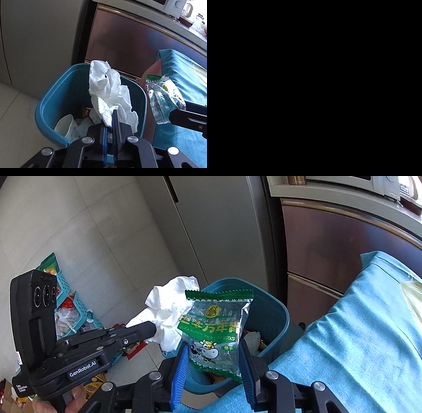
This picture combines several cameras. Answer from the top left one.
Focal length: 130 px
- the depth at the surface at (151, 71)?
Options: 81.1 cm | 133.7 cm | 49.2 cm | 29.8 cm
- 49.2 cm
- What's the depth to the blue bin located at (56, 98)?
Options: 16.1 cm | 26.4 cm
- 26.4 cm
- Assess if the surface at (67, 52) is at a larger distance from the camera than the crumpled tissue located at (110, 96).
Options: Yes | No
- Yes
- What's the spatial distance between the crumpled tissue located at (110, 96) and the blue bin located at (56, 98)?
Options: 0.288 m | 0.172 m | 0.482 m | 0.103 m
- 0.172 m
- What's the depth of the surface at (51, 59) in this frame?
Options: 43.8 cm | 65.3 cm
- 65.3 cm
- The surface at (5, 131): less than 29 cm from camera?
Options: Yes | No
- No
